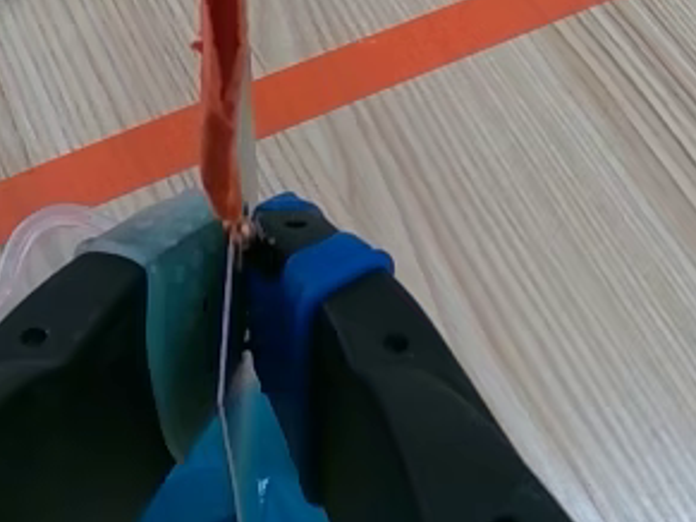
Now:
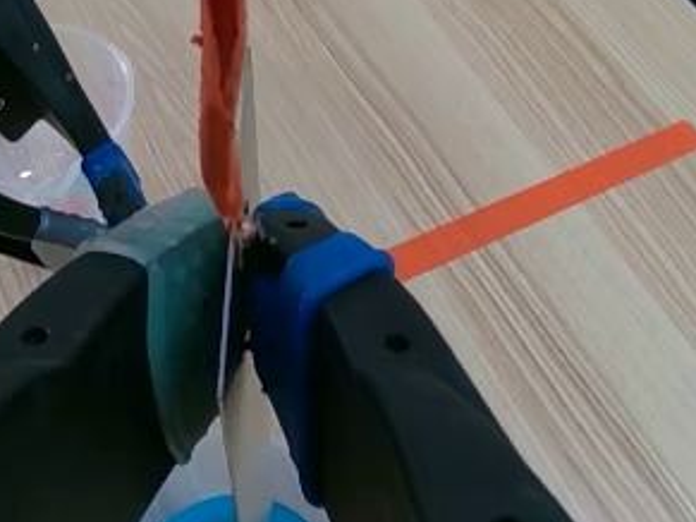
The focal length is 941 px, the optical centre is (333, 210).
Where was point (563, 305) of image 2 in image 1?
out of view
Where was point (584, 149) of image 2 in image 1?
out of view
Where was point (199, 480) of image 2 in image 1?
hidden
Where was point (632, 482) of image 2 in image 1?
out of view
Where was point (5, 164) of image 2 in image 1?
out of view
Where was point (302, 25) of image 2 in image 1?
out of view
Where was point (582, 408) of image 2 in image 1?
out of view
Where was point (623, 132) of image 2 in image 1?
out of view
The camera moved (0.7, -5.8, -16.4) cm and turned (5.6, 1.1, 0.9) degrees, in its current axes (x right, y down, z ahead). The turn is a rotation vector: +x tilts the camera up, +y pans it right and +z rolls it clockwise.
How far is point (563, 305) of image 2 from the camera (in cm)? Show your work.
Same point in image 1: out of view, so can't triangulate
Depth ≈ 45.4 cm
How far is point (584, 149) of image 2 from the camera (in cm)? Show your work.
Same point in image 1: out of view, so can't triangulate
Depth ≈ 50.5 cm
